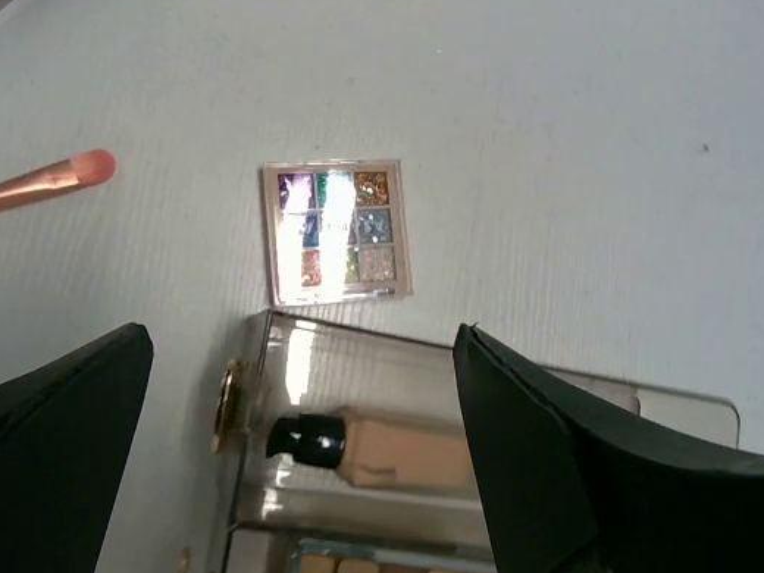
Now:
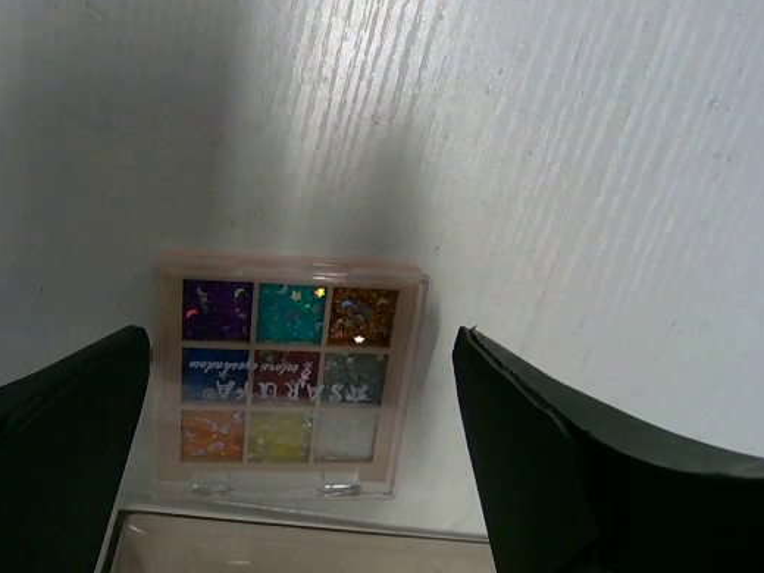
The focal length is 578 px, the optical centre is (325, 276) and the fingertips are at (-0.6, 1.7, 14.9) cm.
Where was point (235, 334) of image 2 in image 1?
[308, 205]
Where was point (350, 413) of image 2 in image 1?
[377, 248]
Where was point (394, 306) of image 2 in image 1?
[387, 184]
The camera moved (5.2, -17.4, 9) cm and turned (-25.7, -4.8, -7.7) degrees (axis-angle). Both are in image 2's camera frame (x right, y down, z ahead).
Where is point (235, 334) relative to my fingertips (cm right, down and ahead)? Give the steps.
Match in image 1: (308, 205)
Lens distortion: small
Corrected for the turn = (308, 205) rotated by (25.7, 4.8, 7.7) degrees = (390, -93)
Disparity in y = -93 - 334 = -427 px
Pixels from centre = -93 - 276 = -369 px
Depth = (focal length · move down - pixels from centre · move ahead) / disparity = (578 · (-17.4) - (-369) · 9) / (-427) = (-10057.2 - (-3321)) / (-427) = -6736.2 / (-427) = 15.8 cm
Right of the camera = (x - centre x) · depth / focal length = (235 - 325) · 15.8 / 578 = -2.5 cm
Down from the camera = (y - centre y) · depth / focal length = (334 - 276) · 15.8 / 578 = 1.6 cm
From the fingertips = (right, down, depth) - fingertips = (-2.5, 1.6, 15.8) - (-0.6, 1.7, 14.9) = (-1.9, -0.1, 0.9) cm
If I closed now, would that point be between the fingertips? maybe
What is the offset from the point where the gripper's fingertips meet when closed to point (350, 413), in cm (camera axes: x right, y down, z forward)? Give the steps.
Match in image 1: (377, 248)
Lens distortion: small
Corrected for the turn = (377, 248) rotated by (25.7, 4.8, 7.7) degrees = (461, -26)
Disparity in y = -26 - 413 = -439 px
Pixels from centre = -26 - 276 = -302 px
Depth = (focal length · move down - pixels from centre · move ahead) / disparity = (578 · (-17.4) - (-302) · 9) / (-439) = (-10057.2 - (-2718)) / (-439) = -7339.2 / (-439) = 16.7 cm
Right of the camera = (x - centre x) · depth / focal length = (350 - 325) · 16.7 / 578 = 0.7 cm
Down from the camera = (y - centre y) · depth / focal length = (413 - 276) · 16.7 / 578 = 4.0 cm
From the fingertips = (right, down, depth) - fingertips = (0.7, 4.0, 16.7) - (-0.6, 1.7, 14.9) = (1.3, 2.3, 1.8) cm
If I closed now, would that point be between the fingertips? no
